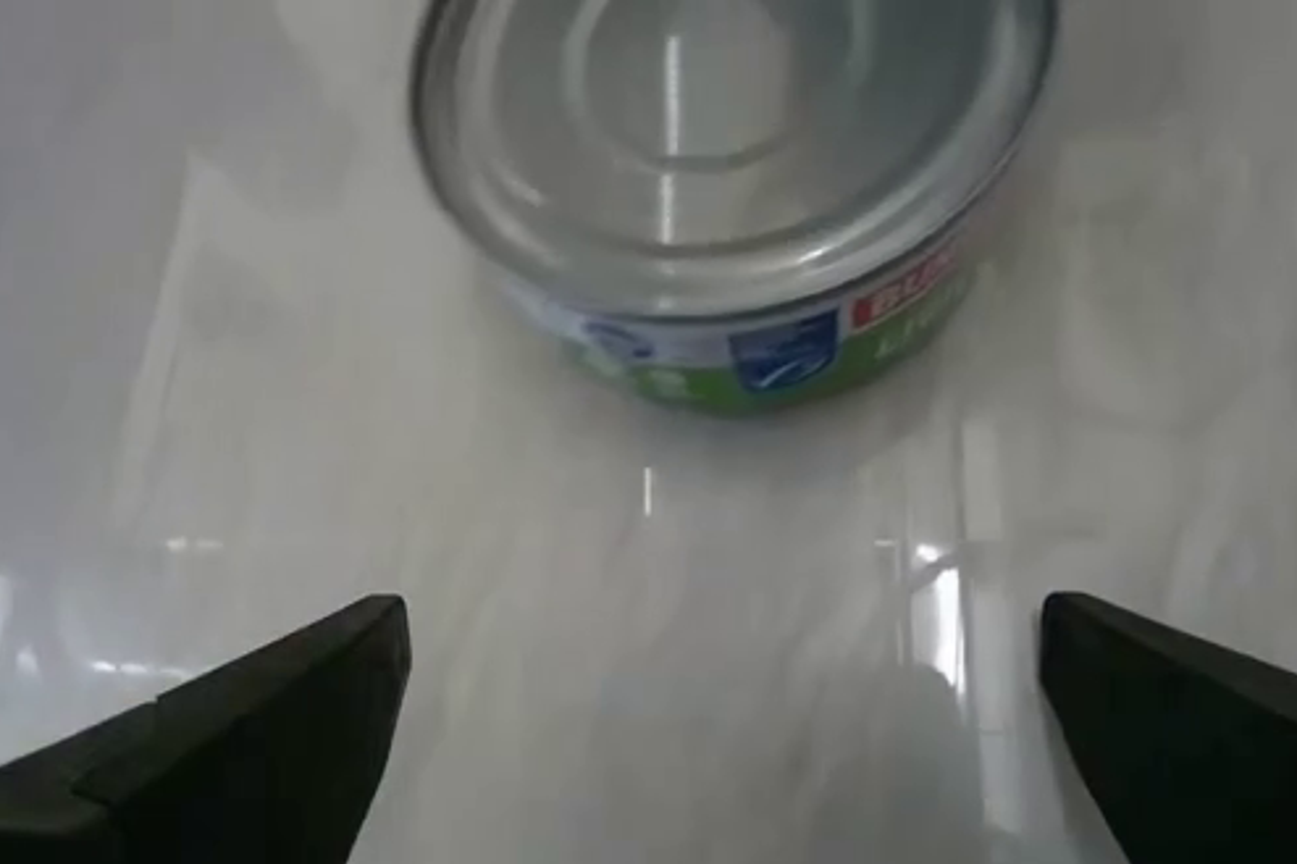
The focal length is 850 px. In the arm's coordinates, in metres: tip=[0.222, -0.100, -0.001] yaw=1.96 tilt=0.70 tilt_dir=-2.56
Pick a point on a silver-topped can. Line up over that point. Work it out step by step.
Silver-topped can: pixel (704, 250)
Spot straight below the gripper: (736, 646)
Offset right in the picture ~ 0.001 m
Offset up in the picture ~ 0.041 m
Picture right, in the arm's axes = (cos(yaw), sin(yaw)) = (cos(1.96), sin(1.96)) = (-0.379, 0.925)
Picture up, in the arm's axes = (-sin(yaw), cos(yaw)) = (-0.925, -0.379)
Move = offset right * picture right + offset up * picture up = 0.001 * (-0.379, 0.925) + 0.041 * (-0.925, -0.379) = (-0.038, -0.015) m
Target = tip + move = (0.222, -0.100) + (-0.038, -0.015) = (0.184, -0.115) m
Distance to move = sqrt((-0.038)**2 + (-0.015)**2) = 0.041 m
Lined up before moving (within 0.02 m)? 0.041 >= 0.02, so no
